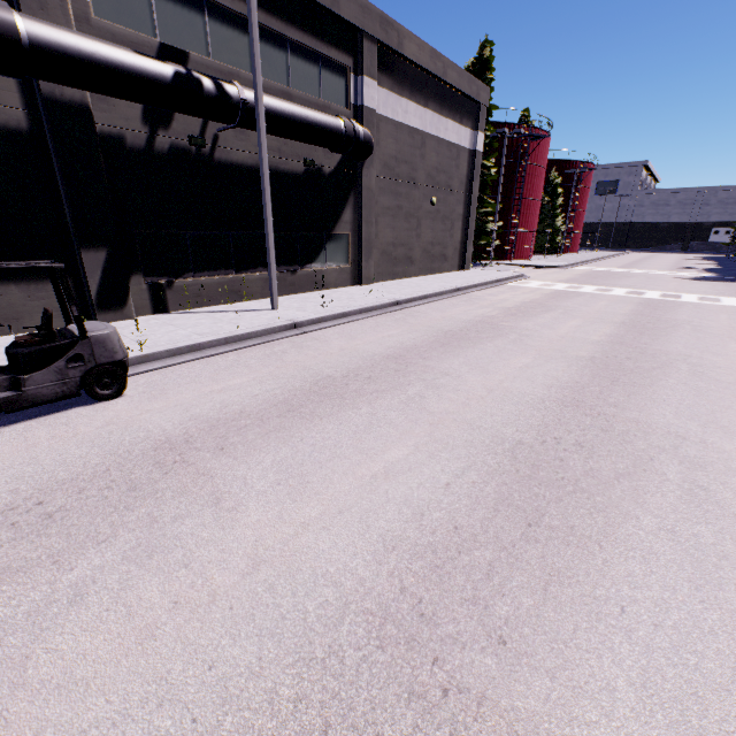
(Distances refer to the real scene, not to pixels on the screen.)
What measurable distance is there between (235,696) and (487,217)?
35136 millimetres

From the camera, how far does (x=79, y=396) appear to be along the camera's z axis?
5.90 metres

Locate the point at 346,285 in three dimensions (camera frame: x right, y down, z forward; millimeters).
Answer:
(-1013, -3914, 17516)

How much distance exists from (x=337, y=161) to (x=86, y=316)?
435 inches

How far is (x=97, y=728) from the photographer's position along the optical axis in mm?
2121

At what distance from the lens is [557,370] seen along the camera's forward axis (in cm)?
779

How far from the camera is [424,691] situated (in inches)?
90.9

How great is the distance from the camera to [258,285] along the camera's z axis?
45.5 feet

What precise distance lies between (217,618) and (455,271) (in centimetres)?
2493

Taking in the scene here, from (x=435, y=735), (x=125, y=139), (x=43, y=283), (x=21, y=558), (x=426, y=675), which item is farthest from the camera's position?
(x=125, y=139)

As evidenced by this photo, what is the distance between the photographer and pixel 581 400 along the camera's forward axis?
252 inches

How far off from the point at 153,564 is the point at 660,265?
4737cm

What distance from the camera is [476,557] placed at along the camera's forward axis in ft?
10.7

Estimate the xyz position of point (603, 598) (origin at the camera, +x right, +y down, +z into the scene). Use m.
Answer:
(1.86, 1.83, 2.91)

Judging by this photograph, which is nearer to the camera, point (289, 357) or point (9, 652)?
point (9, 652)

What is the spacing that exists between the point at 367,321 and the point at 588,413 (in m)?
7.34

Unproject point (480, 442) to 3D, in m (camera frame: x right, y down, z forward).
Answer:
(1.55, 1.03, 5.09)

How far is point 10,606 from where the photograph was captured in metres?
2.80

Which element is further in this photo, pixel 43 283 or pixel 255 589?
pixel 43 283

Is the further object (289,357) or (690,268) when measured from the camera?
(690,268)

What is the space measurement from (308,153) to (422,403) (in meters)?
12.4

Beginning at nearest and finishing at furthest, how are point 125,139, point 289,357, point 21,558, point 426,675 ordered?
point 426,675
point 21,558
point 289,357
point 125,139

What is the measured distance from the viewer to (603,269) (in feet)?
102
